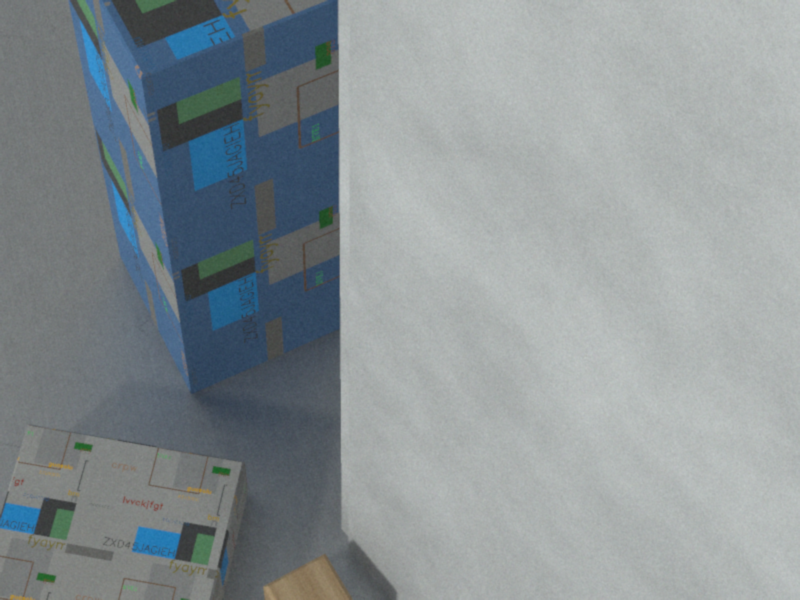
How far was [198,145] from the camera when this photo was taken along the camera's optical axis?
1.992 ft

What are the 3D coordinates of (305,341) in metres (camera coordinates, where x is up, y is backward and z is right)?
(-0.016, -0.756, -0.037)

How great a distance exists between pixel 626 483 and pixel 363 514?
0.715 feet

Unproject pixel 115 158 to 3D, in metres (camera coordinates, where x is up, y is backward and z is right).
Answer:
(0.049, -0.677, -0.099)

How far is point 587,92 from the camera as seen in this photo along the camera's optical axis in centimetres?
36.8

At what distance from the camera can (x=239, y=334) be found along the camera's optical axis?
2.377ft

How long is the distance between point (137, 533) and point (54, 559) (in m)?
0.030

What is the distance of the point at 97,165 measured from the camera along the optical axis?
79.6cm

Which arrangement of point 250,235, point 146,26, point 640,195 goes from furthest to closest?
1. point 250,235
2. point 146,26
3. point 640,195

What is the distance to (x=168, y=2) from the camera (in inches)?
22.69

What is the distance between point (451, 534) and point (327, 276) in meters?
0.149

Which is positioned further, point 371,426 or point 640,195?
point 371,426

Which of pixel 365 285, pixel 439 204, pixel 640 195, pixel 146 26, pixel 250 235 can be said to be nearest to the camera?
pixel 640 195

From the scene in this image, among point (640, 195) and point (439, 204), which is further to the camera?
point (439, 204)

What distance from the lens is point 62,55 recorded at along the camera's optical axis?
82.2 cm

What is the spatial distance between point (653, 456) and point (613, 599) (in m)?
0.089

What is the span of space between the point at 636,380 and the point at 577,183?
0.055m

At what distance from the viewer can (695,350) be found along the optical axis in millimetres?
396

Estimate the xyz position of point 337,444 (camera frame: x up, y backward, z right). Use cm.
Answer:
(-5.5, -73.8, -2.4)

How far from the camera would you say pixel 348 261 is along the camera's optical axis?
1.780 feet

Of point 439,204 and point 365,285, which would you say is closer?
point 439,204

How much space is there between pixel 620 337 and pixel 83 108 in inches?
17.19

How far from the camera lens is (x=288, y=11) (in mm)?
576
